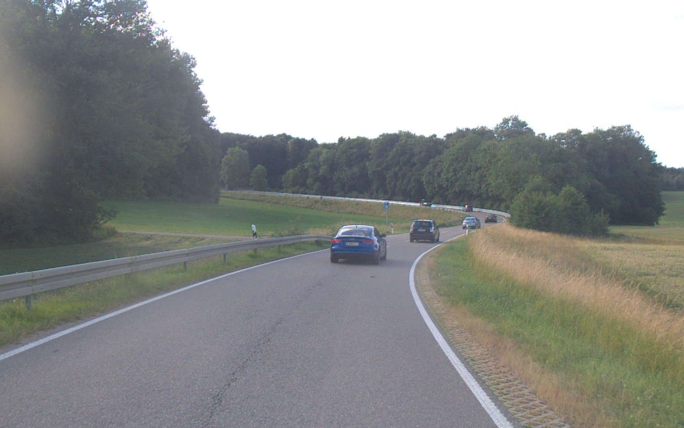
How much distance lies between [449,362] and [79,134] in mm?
39048

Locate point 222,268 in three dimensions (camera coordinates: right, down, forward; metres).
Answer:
(-3.47, 1.49, 19.32)

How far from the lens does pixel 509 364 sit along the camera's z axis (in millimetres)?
7563

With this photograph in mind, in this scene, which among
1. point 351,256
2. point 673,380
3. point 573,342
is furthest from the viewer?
point 351,256

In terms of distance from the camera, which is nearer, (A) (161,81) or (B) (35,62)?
(B) (35,62)

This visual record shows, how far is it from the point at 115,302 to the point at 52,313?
74.5 inches

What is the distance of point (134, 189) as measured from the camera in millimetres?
45839

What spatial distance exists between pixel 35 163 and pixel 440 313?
3605 centimetres

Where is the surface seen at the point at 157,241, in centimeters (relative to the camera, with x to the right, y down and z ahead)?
(-1377, 193, 4972)

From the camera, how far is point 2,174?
39419mm

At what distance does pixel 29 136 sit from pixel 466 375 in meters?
40.9

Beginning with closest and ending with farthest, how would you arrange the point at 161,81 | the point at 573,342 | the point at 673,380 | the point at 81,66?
the point at 673,380
the point at 573,342
the point at 81,66
the point at 161,81

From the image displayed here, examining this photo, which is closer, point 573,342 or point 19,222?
point 573,342

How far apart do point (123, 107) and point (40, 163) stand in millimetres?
6283

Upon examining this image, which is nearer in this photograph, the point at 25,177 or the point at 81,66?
the point at 25,177

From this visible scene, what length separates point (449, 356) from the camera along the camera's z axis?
7959 millimetres

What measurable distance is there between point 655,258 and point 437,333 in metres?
44.0

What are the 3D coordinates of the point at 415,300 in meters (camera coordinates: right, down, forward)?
(1.52, 1.69, 13.81)

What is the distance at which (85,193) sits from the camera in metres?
41.8

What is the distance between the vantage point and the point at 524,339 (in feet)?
29.3

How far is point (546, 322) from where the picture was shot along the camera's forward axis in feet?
35.3

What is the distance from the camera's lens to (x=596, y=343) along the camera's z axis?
8.87 meters

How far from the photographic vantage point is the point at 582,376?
6.60 meters
